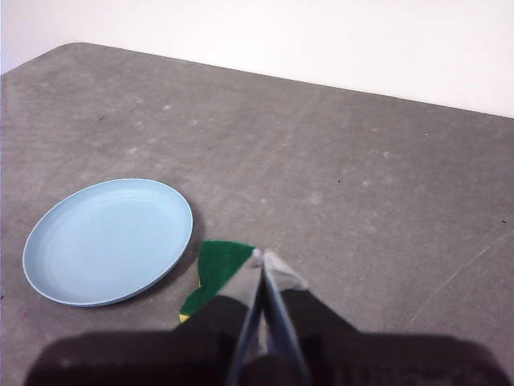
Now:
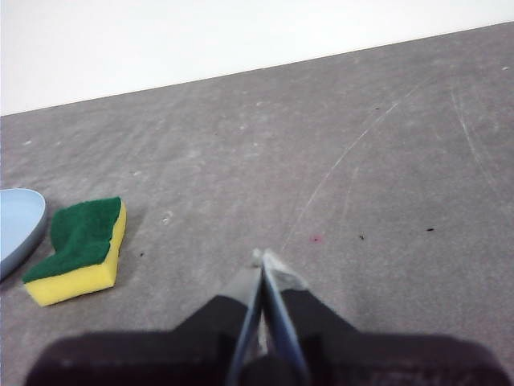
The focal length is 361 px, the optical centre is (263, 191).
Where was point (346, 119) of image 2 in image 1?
[470, 222]
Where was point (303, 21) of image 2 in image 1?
[462, 70]
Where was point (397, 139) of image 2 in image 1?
[513, 277]
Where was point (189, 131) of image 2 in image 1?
[314, 164]
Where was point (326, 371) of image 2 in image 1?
on the gripper
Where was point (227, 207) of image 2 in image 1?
[339, 287]
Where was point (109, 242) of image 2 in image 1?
hidden
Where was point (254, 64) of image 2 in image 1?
[392, 91]
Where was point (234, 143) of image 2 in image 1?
[354, 202]
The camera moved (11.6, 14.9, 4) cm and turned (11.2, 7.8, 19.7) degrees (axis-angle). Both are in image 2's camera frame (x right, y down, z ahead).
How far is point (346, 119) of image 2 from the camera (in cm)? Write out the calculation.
Same point in image 1: (470, 222)
Lens distortion: small
With the camera's turn undone = (470, 222) rotated by (-11.2, -7.8, -19.7) degrees = (423, 228)
Parallax in y = 228 − 119 = 109 px
Pixels from centre = 228 − 191 = 37 px
Depth = (focal length × move down − pixels from centre × move ahead) / parallax = (361 × 14.9 − 37 × 4) / 109 = (5378.9 − 148) / 109 = 5230.9 / 109 = 48.0 cm
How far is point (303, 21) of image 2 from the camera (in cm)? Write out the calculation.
Same point in image 1: (462, 70)
Lens distortion: small
With the camera's turn undone = (462, 70) rotated by (-11.2, -7.8, -19.7) degrees = (359, 103)
Parallax in y = 103 − 21 = 82 px
Pixels from centre = 103 − 191 = -88 px
Depth = (focal length × move down − pixels from centre × move ahead) / parallax = (361 × 14.9 − (-88) × 4) / 82 = (5378.9 − (-352)) / 82 = 5730.9 / 82 = 69.9 cm
